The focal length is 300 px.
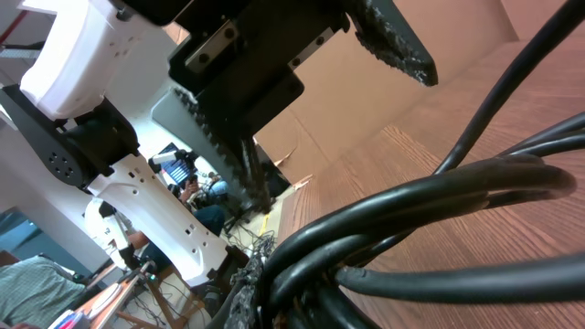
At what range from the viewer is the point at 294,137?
938mm

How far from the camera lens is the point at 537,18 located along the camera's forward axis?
68.2cm

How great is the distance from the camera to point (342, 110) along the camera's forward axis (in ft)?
2.985

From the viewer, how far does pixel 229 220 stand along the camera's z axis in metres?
3.846

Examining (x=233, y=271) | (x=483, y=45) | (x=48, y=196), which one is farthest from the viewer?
(x=48, y=196)

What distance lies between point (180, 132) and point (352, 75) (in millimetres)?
805

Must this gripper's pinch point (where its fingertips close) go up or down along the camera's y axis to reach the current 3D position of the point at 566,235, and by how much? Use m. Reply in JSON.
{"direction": "down", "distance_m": 0.041}

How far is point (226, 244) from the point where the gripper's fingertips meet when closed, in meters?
0.371

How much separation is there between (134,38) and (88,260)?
15.027ft

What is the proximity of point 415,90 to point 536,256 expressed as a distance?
0.665 m

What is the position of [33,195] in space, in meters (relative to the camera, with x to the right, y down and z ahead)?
(-3.138, 0.388, 3.588)

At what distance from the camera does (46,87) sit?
1.015 feet

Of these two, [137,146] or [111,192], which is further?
[137,146]

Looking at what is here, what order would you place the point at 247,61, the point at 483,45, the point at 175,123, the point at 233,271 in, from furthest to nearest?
1. the point at 483,45
2. the point at 233,271
3. the point at 247,61
4. the point at 175,123

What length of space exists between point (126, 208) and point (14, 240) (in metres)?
4.457

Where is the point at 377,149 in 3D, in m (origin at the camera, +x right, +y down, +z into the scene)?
(0.240, -0.038, 0.817)

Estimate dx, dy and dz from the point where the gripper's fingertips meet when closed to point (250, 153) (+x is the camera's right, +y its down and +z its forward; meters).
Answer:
(-0.023, -0.041, 0.085)

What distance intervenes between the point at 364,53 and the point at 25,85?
0.773m

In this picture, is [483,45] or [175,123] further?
[483,45]

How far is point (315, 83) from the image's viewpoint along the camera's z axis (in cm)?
88.6

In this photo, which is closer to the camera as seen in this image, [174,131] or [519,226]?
[174,131]

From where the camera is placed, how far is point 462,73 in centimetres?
84.9

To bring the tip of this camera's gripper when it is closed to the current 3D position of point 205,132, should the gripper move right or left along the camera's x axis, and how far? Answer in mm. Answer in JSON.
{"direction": "left", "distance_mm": 42}

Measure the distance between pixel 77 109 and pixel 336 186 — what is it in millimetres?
599

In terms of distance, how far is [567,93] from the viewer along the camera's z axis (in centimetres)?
48.8

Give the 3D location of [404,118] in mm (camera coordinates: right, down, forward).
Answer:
(334, -131, 863)

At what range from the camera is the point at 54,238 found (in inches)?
147.97
